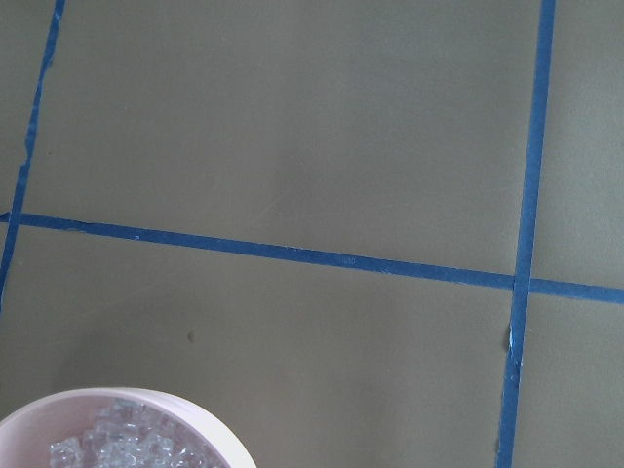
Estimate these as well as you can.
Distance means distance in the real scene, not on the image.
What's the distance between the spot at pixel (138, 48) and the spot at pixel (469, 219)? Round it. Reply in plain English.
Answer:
The 3D distance between the spot at pixel (138, 48) and the spot at pixel (469, 219) comes to 30 centimeters.
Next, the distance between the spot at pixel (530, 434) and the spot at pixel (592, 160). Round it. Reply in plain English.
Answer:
From the spot at pixel (530, 434) to the spot at pixel (592, 160) it is 19 centimeters.
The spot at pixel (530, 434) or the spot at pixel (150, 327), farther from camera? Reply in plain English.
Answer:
As for the spot at pixel (530, 434) and the spot at pixel (150, 327), the farther away is the spot at pixel (150, 327).
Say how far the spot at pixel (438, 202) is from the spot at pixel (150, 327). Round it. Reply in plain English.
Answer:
As the crow flies, the spot at pixel (438, 202) to the spot at pixel (150, 327) is 24 centimeters.
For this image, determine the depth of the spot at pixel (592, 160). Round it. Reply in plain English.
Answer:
The spot at pixel (592, 160) has a depth from the camera of 32 centimeters.
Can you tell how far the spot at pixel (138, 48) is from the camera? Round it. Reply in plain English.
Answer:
The depth of the spot at pixel (138, 48) is 38 centimeters.
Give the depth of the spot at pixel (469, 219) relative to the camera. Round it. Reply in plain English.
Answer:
In this image, the depth of the spot at pixel (469, 219) is roughly 32 centimeters.
